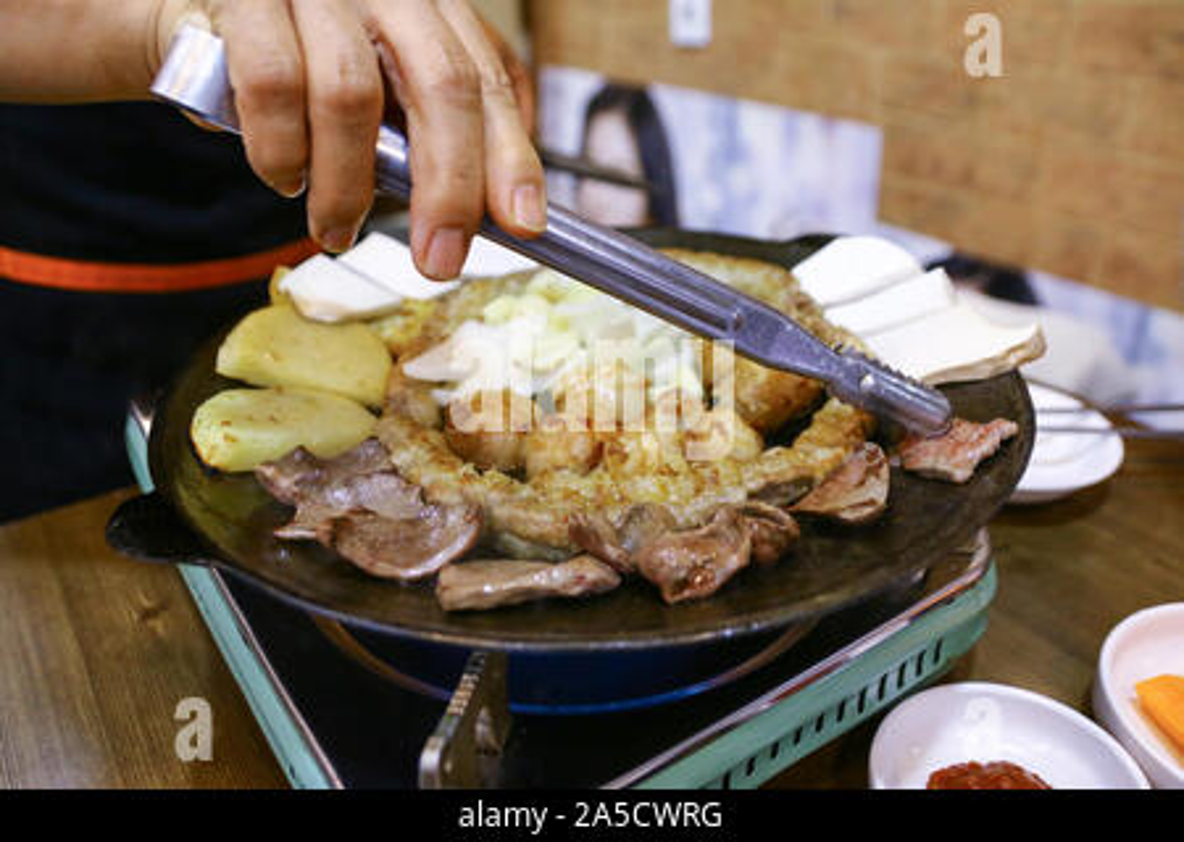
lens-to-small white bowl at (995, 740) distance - 44.4 cm
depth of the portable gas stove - 41.8 cm
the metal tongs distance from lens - 39.6 cm
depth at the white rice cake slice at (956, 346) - 51.1 cm
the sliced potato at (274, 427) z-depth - 47.1 cm
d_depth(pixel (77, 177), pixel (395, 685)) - 20.2 cm
